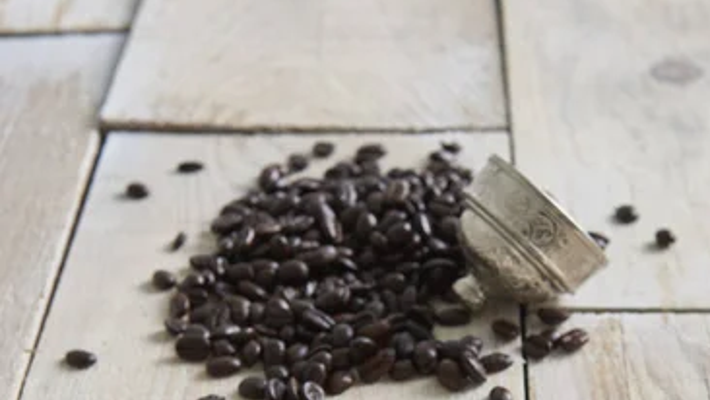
Q: What is the depth value of pixel (623,57)? A rough figure will do.
A: 110 centimetres
Q: Using depth, how far is the pile of coffee beans at (338,282) from pixel (650,171)? A rough figure will do.
A: 19 centimetres
Q: What is the direct line distance between pixel (623,57) and pixel (43,35)? A rough figure will do.
A: 30 centimetres
Q: From the camera, how far is the pile of coffee beans at (338,282)? A rough figure will do.
A: 85 centimetres
Q: Next: pixel (650,171) or pixel (43,35), which is closer to the camera?
A: Pixel (650,171)
Q: Please report the distance between the lens and pixel (2,175). A rough figure will do.
A: 96 centimetres
